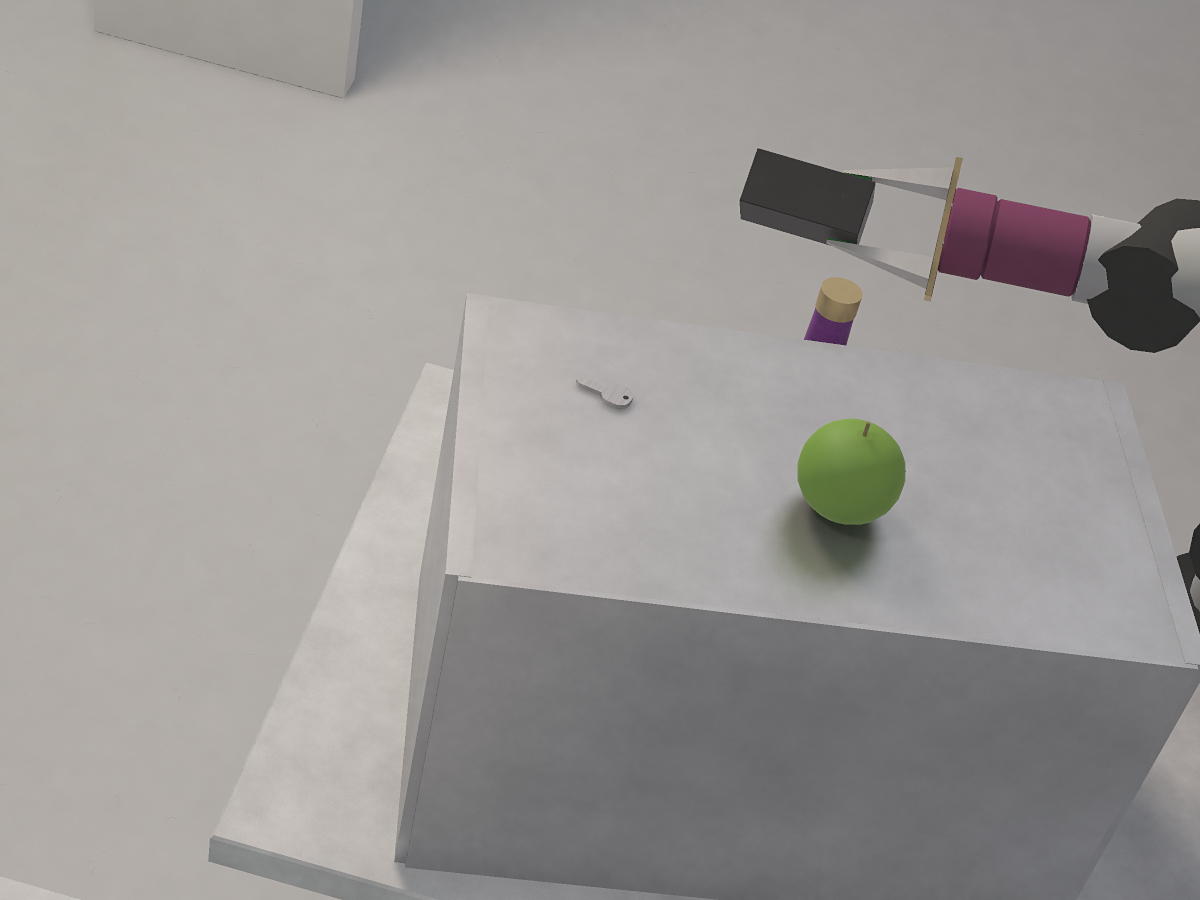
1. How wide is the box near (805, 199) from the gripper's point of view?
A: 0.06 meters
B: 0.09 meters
A
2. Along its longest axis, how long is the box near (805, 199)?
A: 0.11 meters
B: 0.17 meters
A
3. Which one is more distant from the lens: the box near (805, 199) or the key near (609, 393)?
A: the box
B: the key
A
